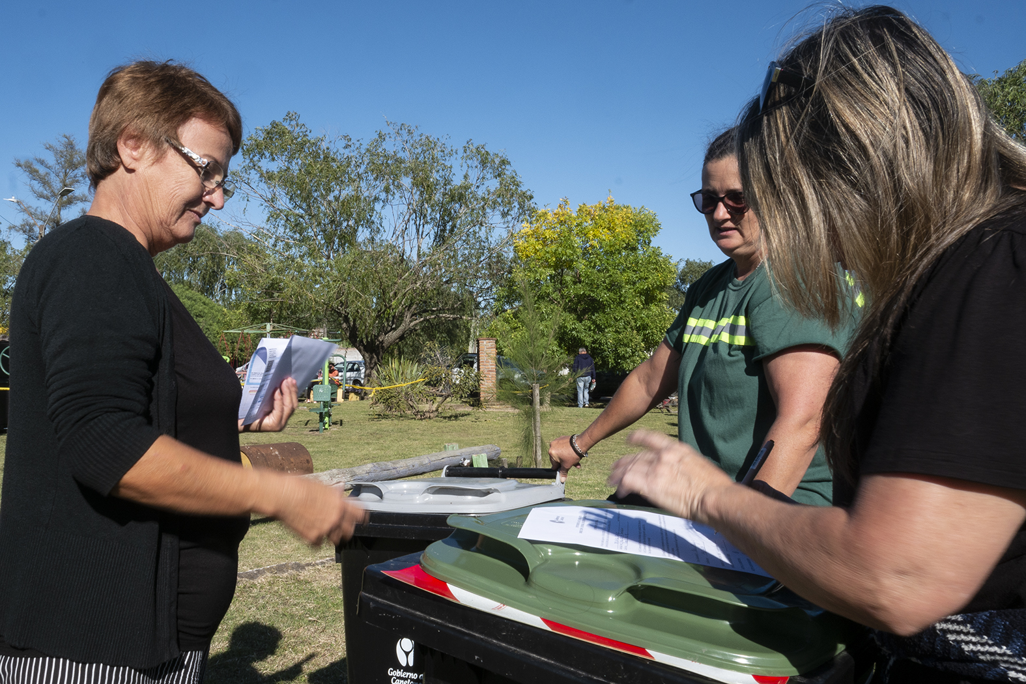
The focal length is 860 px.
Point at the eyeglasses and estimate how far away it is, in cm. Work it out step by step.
Pixel: (207, 171)
Edge pixels: (165, 137), (233, 194)
Size in pixels = √((233 − 165)² + (194 − 137)²) = 89 px
Physical size ≈ 12.0 cm
Depth = focal length × physical size / size in pixels = 860 × 12.0 / 89 = 116.0 cm
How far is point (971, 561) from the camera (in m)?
0.724
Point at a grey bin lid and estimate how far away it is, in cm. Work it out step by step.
Pixel: (453, 494)
Edge pixels: (349, 494), (562, 494)
Size in pixels = 562 − 349 = 213 px
Physical size ≈ 36.1 cm
Depth = focal length × physical size / size in pixels = 860 × 36.1 / 213 = 145.8 cm
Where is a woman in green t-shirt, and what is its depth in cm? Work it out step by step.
Pixel: (733, 360)
Edge pixels: (724, 132), (737, 477)
Size in pixels = √((737 − 724)² + (477 − 132)²) = 345 px
Physical size ≈ 56.0 cm
Depth = focal length × physical size / size in pixels = 860 × 56.0 / 345 = 139.6 cm
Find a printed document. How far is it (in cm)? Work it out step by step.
Pixel: (636, 534)
Edge pixels: (527, 516), (770, 575)
Size in pixels = √((770 − 527)² + (575 − 516)²) = 250 px
Physical size ≈ 29.9 cm
Depth = focal length × physical size / size in pixels = 860 × 29.9 / 250 = 102.9 cm
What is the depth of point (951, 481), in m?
0.715
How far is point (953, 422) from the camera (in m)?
0.710
